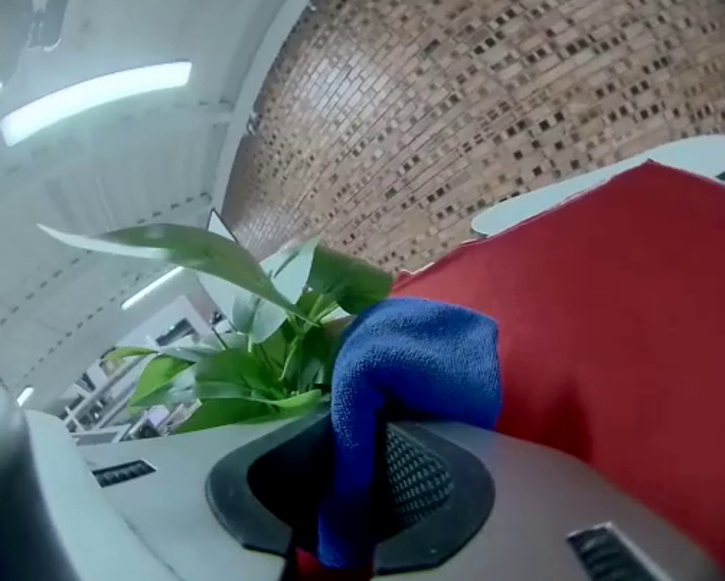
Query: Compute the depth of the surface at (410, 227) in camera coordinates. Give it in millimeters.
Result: 1648
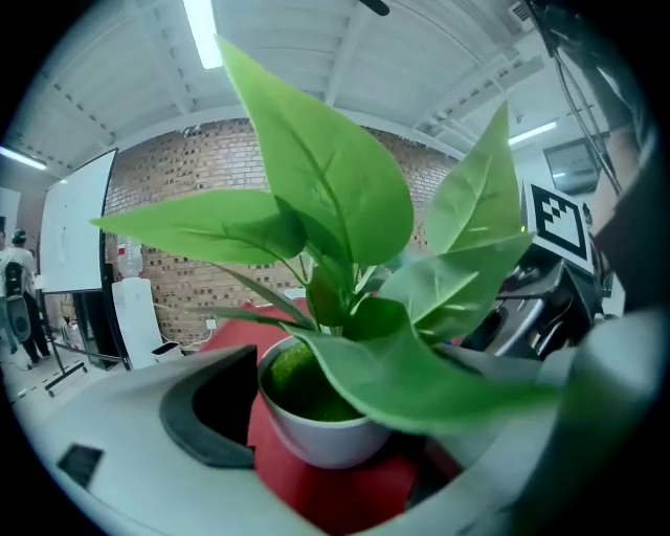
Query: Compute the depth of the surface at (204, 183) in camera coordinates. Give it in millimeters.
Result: 1333
